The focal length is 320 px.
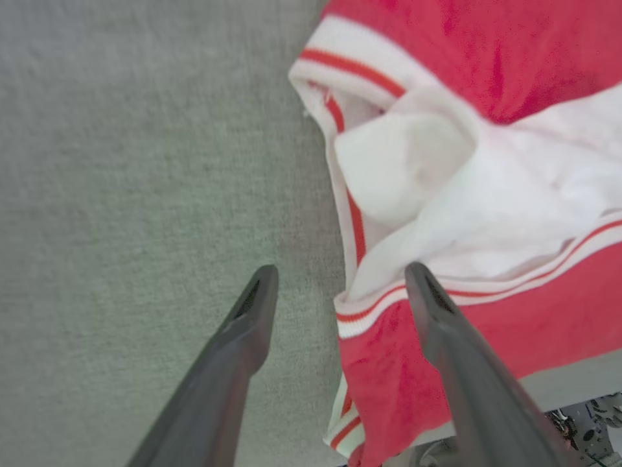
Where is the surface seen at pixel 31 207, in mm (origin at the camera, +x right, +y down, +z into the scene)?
(-88, -8, 107)

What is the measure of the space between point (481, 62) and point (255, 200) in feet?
0.29

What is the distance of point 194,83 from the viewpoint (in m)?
0.10

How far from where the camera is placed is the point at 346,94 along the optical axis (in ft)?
0.32

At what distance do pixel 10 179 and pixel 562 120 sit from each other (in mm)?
179

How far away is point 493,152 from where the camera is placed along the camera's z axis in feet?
0.26

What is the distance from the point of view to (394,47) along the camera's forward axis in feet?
0.29

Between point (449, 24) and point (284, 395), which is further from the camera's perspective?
point (284, 395)

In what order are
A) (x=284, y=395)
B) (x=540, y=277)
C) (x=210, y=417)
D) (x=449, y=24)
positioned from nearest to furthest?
(x=210, y=417)
(x=449, y=24)
(x=540, y=277)
(x=284, y=395)

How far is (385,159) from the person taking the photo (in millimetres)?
90

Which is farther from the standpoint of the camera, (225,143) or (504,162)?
(225,143)

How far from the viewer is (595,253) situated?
11.9cm

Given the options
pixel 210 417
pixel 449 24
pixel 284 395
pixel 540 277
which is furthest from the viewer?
pixel 284 395

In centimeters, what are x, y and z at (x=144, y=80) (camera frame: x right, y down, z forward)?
(-4.9, -4.6, 10.0)

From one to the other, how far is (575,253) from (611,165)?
0.117ft

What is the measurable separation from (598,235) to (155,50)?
16.5 cm

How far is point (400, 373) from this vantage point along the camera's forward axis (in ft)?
0.41

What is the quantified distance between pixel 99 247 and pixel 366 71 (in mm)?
103

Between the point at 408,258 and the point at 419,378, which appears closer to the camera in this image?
the point at 408,258

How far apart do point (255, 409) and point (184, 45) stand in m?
0.14

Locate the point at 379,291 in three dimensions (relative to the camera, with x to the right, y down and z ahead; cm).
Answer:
(2.4, 2.0, 10.8)

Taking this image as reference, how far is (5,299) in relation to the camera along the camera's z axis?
0.12 m

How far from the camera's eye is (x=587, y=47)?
100 mm
